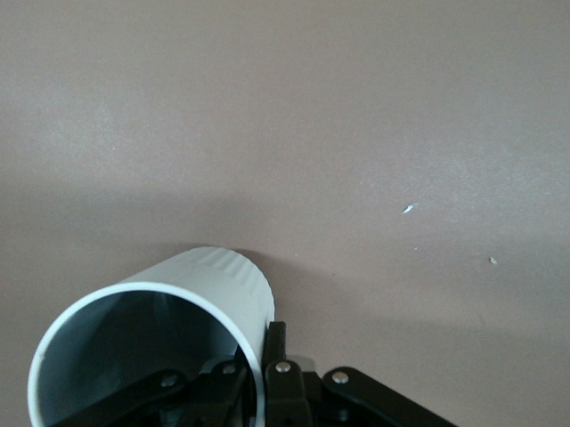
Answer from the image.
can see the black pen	N.
the spot at pixel 38,129/the spot at pixel 248,375 closer to camera	The spot at pixel 248,375.
further back: the spot at pixel 159,380 or the spot at pixel 541,355	The spot at pixel 541,355.
depth of the cup located at 200,293	126 mm.
